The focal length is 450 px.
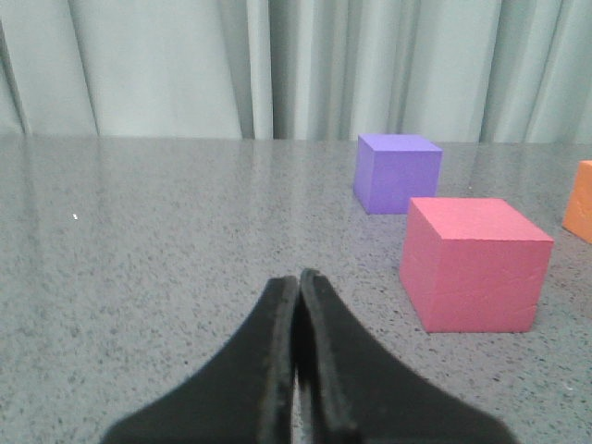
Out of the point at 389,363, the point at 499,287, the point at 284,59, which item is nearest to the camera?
the point at 389,363

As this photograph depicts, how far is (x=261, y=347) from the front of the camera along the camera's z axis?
82 mm

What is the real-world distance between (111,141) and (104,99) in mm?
58

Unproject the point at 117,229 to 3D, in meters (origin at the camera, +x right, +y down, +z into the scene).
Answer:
(-0.142, 0.023, 0.362)

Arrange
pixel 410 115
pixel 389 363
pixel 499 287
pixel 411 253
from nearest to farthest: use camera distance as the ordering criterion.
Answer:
pixel 389 363
pixel 499 287
pixel 411 253
pixel 410 115

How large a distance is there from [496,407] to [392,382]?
169 millimetres

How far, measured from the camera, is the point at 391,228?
0.380 meters

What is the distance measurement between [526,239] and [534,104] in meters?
0.521

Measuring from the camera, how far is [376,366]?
7.5 centimetres

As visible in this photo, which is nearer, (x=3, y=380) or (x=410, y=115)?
(x=3, y=380)

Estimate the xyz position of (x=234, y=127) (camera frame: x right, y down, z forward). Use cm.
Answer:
(-8.8, -10.4, 63.8)

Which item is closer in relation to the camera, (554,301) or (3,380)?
(3,380)

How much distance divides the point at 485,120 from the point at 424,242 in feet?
1.663

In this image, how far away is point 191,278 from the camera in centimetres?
29.7

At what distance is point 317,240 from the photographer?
0.355 metres

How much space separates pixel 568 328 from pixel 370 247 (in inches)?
5.38

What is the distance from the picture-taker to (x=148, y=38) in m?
0.585

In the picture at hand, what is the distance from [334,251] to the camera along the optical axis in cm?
34.0

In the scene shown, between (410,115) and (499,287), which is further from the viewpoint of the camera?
(410,115)

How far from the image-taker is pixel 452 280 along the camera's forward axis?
0.797 feet

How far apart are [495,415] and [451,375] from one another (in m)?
0.027

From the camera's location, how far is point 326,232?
370mm

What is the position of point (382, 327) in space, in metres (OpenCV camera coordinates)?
(0.048, 0.071, 0.256)
